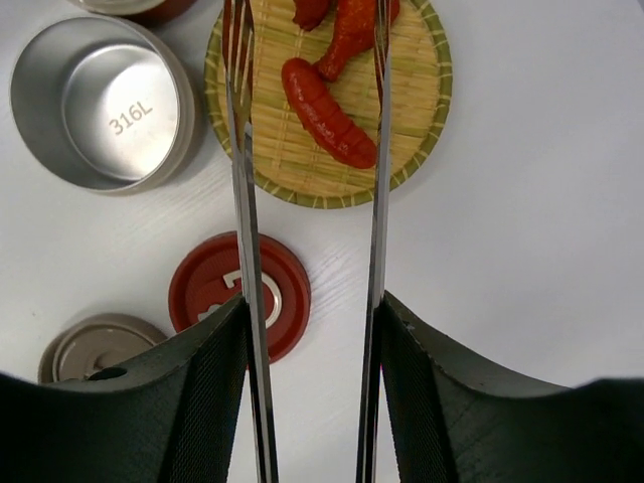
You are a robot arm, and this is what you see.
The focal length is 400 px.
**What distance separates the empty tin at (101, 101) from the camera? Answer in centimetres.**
Around 30 centimetres.

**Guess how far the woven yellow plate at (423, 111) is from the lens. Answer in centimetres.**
Estimated at 29 centimetres.

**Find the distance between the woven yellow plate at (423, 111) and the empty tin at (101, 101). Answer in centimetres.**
Around 25 centimetres, point to point.

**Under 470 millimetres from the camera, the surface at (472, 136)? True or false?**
true

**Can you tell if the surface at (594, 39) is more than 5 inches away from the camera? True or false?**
true

